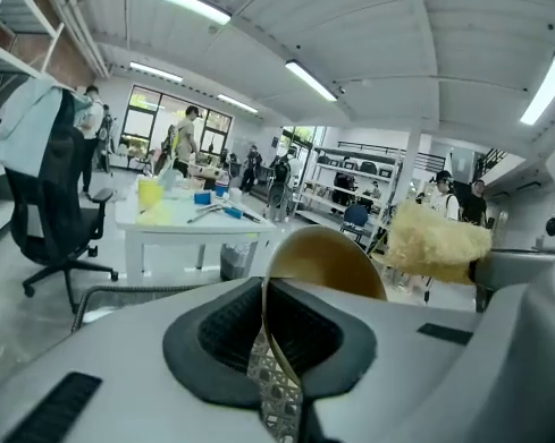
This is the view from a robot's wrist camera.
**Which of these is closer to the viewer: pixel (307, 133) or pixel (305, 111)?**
Pixel (305, 111).

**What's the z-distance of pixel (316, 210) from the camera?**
~15 ft.

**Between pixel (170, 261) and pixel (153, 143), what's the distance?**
~14 ft.

